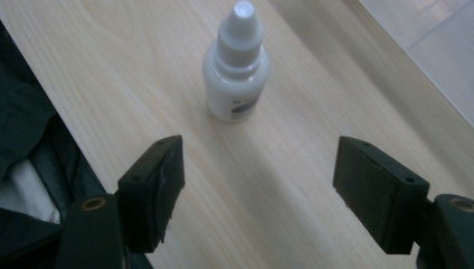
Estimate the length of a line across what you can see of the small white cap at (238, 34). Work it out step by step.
Physical span ≈ 1.6 cm
Endpoints: (218, 34), (262, 34)
Span in pixels = 262 - 218 = 44 px
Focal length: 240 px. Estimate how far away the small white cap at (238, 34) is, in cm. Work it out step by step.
Distance = focal length * physical span / span in pixels = 240 * 1.6 / 44 = 8.7 cm
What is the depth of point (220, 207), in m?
0.144
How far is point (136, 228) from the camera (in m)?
0.068
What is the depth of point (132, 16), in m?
0.164
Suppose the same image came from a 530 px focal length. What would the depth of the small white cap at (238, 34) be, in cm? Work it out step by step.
Distance = focal length * physical span / span in pixels = 530 * 1.6 / 44 = 19.3 cm
